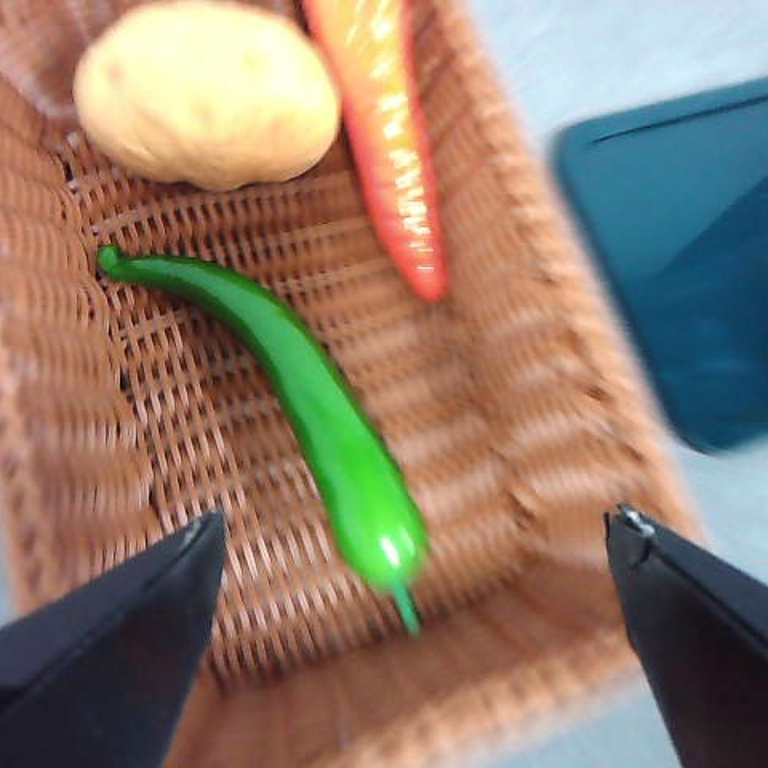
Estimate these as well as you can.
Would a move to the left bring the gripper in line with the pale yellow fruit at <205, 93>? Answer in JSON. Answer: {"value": true}
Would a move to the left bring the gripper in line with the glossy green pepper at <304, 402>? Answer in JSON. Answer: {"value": true}
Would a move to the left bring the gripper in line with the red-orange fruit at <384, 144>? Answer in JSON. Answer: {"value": true}
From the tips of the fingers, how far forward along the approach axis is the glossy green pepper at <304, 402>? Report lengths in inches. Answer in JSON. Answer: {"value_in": 4.4}
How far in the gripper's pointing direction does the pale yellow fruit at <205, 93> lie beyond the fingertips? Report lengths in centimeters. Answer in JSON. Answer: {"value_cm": 14.9}
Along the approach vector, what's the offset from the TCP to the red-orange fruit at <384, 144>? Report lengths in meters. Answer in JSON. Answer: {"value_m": 0.168}
